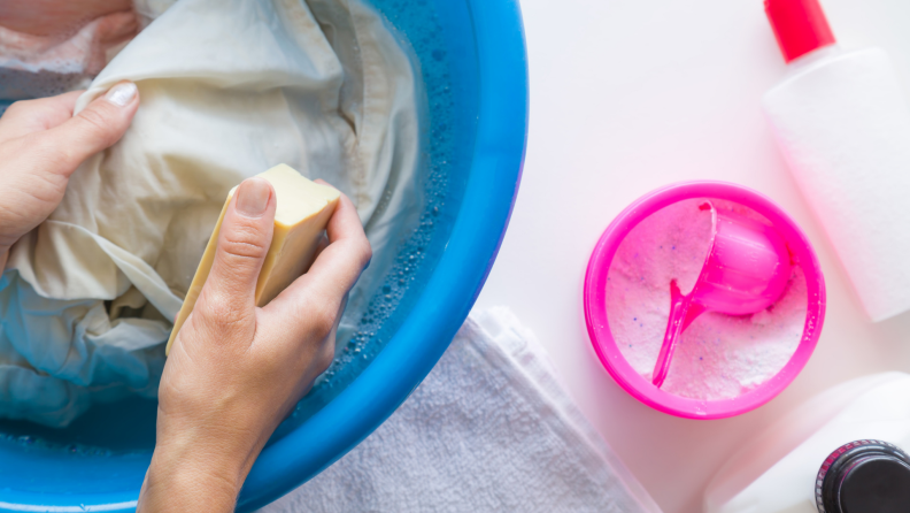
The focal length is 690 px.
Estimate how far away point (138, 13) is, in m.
0.362
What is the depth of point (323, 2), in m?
0.378
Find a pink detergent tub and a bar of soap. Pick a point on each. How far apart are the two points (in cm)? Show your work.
Pink detergent tub: at (614, 350), depth ≈ 33.4 cm
Bar of soap: at (286, 238), depth ≈ 25.6 cm
Offset across the image ≈ 15.0 cm
Depth offset = 33.4 − 25.6 = 7.8 cm
Straight-line distance = √(offset across the image² + depth offset²) = √(15.0² + 7.8²) = 16.9 cm
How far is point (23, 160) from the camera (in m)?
0.294
